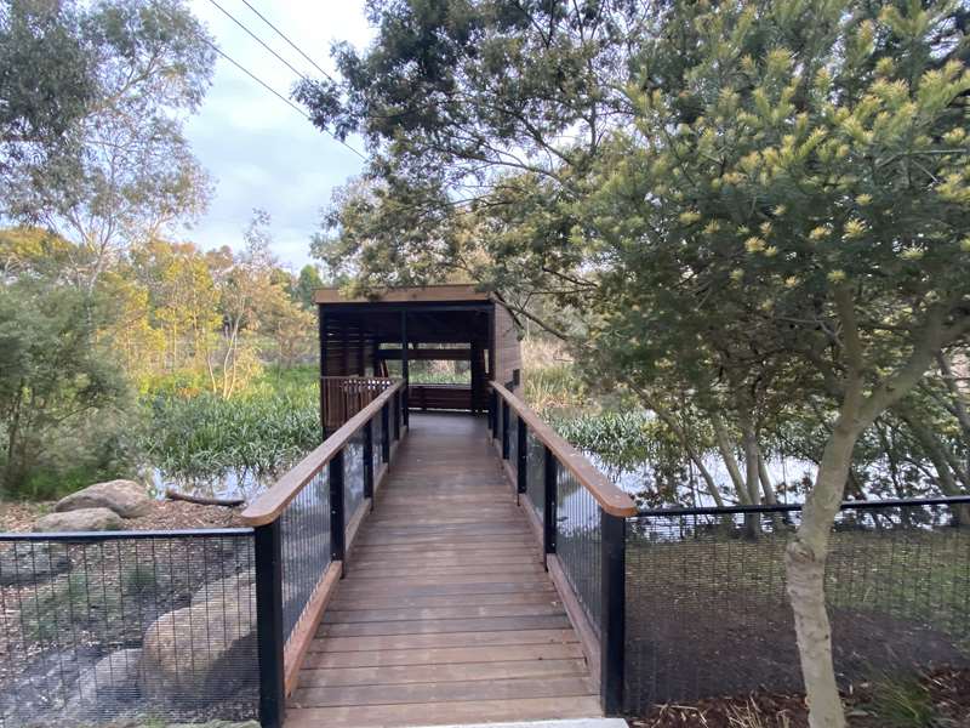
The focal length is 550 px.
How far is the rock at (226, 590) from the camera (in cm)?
256.7
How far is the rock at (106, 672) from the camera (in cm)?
230.3
